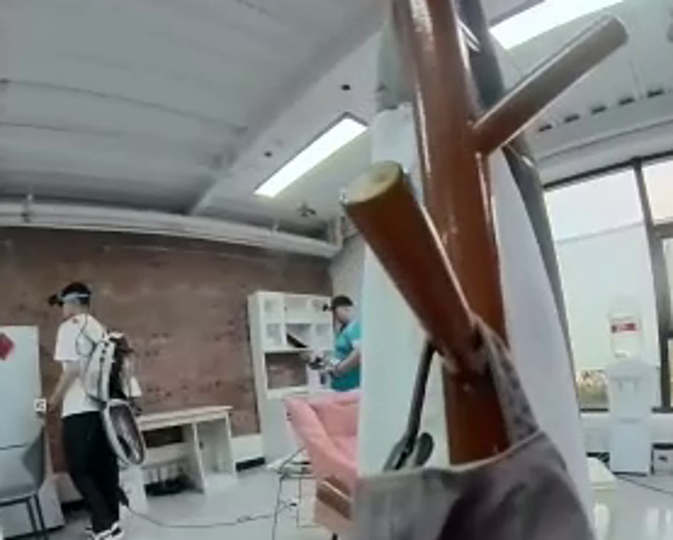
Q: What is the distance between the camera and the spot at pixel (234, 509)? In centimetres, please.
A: ~228.3cm
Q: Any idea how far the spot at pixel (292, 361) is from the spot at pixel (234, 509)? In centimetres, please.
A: ~205.6cm
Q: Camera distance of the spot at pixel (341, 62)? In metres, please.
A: ~2.251m
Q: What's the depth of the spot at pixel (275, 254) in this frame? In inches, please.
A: ~179.2in
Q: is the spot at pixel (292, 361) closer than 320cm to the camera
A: no
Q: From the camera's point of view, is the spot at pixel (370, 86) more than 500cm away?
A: no
